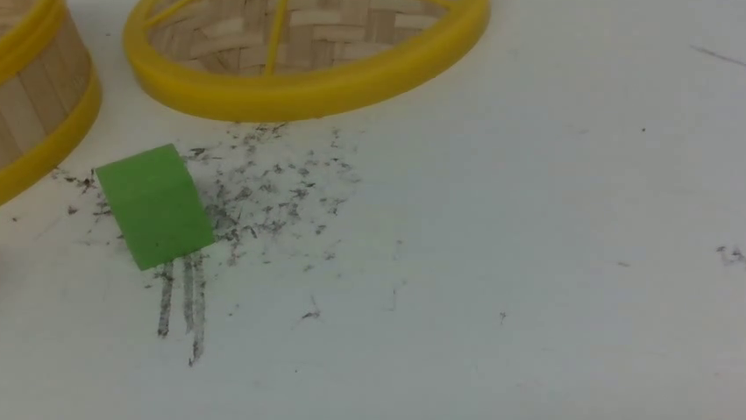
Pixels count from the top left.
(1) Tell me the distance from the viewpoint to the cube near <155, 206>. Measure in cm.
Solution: 32.5
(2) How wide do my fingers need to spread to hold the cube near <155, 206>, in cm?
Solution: 3.5
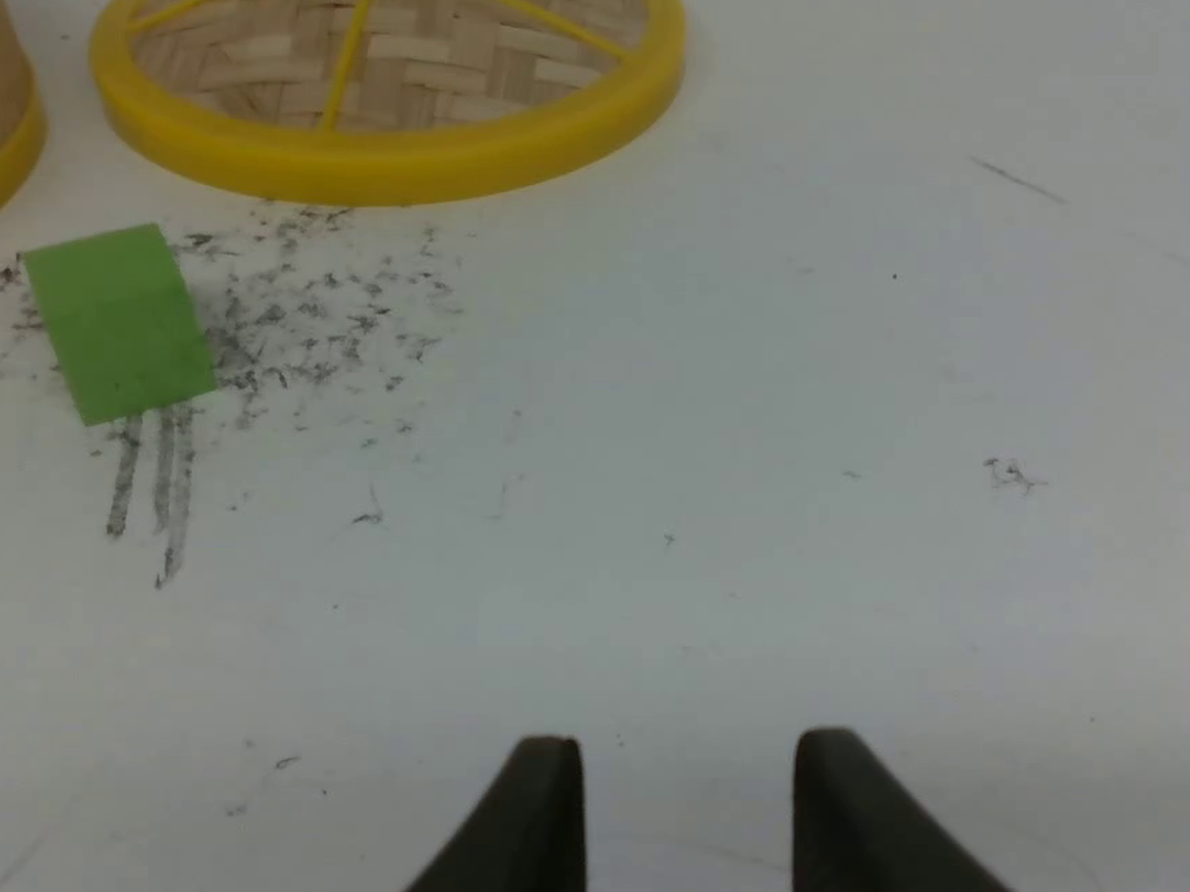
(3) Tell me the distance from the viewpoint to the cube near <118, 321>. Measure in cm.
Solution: 31.2
